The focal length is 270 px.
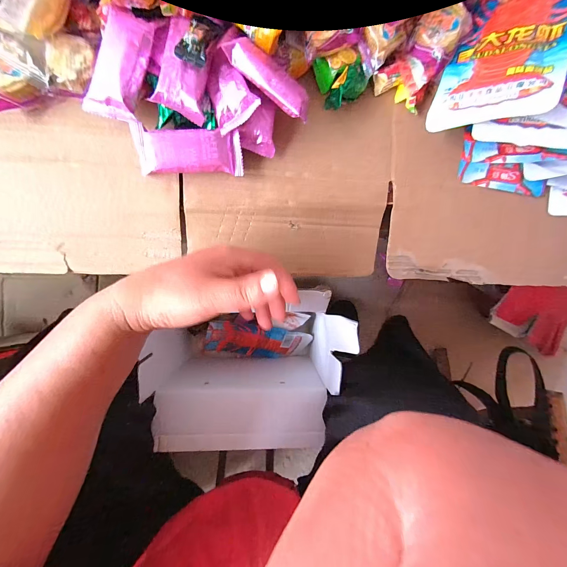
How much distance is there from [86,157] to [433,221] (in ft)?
1.223

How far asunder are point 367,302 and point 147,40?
0.668m

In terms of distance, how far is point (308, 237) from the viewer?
31.6 cm

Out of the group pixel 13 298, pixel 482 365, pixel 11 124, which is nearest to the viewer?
pixel 11 124

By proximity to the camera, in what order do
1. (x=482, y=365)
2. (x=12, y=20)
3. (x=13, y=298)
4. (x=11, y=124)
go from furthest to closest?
1. (x=482, y=365)
2. (x=13, y=298)
3. (x=11, y=124)
4. (x=12, y=20)

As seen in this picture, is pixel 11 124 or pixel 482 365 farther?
pixel 482 365

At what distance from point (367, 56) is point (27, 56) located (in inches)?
11.68

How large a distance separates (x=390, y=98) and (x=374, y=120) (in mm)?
31

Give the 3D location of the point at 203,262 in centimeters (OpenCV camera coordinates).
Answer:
(-6.1, -1.6, 20.8)

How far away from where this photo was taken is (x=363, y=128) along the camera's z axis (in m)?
0.297

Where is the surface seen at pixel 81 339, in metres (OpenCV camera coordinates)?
(-0.142, 0.040, 0.192)

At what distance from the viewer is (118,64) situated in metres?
0.233

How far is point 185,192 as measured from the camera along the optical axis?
0.922ft

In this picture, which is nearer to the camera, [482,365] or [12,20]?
[12,20]

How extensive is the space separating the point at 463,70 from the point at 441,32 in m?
0.041

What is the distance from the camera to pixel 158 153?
254 millimetres

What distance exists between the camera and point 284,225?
0.308m

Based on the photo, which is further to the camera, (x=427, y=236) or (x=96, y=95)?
(x=427, y=236)

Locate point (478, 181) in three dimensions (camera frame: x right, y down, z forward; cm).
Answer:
(22.0, -11.6, 31.0)

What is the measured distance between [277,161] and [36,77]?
0.712 ft

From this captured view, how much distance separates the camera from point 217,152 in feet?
0.851

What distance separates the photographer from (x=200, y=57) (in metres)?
0.223

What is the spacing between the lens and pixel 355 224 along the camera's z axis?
316 millimetres
